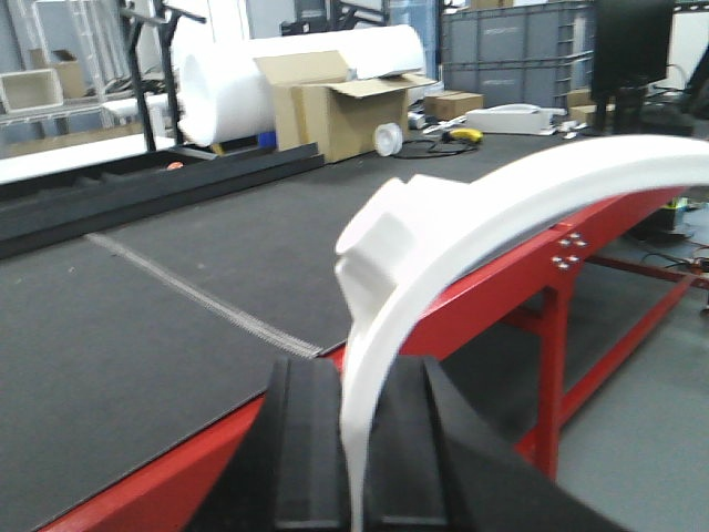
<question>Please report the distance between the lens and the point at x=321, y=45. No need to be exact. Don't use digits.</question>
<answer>Two hundred two centimetres.</answer>
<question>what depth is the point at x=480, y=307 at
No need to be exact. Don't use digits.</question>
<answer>Ninety-one centimetres.</answer>
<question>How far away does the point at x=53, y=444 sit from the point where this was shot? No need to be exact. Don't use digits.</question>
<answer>Sixty-one centimetres.</answer>
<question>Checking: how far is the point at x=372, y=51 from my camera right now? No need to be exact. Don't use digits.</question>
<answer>Two hundred ten centimetres.</answer>
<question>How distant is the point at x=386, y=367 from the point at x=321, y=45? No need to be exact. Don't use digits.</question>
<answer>Two hundred eight centimetres.</answer>
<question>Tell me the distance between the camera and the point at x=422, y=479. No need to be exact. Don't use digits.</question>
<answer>Eight centimetres.</answer>
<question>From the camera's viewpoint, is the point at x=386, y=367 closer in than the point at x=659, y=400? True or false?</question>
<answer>True.</answer>
